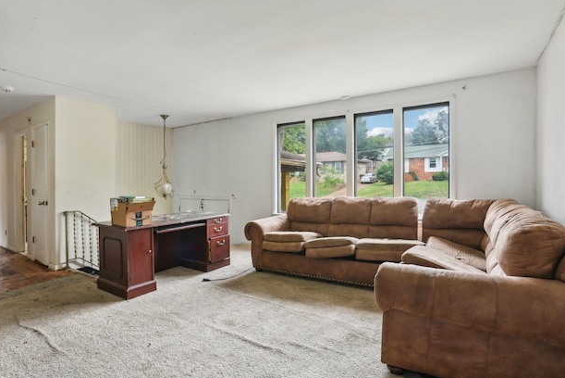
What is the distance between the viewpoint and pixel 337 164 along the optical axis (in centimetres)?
477

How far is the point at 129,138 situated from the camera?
602 centimetres

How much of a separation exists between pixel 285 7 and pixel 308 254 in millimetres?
2420

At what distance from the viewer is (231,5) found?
2089 millimetres

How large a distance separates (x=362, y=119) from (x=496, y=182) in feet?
6.33

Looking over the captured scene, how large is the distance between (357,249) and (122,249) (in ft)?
7.94

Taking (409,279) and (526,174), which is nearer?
(409,279)

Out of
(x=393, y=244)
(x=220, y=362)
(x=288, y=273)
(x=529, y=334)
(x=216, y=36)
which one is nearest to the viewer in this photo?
(x=529, y=334)

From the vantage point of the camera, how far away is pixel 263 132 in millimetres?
5419

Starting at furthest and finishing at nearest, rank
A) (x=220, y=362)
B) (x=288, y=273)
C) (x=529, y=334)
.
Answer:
(x=288, y=273), (x=220, y=362), (x=529, y=334)

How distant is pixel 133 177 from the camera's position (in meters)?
6.08

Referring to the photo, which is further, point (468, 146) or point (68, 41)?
point (468, 146)

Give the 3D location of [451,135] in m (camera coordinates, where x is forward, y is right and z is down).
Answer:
(3.82, 2.18, -0.69)

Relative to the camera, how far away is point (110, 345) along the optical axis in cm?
211

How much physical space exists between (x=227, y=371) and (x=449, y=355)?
1263mm

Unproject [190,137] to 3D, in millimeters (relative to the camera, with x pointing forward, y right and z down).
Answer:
(6448, -1974, -1109)

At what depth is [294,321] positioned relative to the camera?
8.00 feet

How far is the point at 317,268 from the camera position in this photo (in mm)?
3404

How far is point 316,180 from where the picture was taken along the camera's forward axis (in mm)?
4976

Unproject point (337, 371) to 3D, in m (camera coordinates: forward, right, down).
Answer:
(1.79, 0.33, 1.09)

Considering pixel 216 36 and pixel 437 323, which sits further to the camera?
pixel 216 36

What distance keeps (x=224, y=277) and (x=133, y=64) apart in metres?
2.55

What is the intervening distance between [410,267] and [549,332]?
659 mm
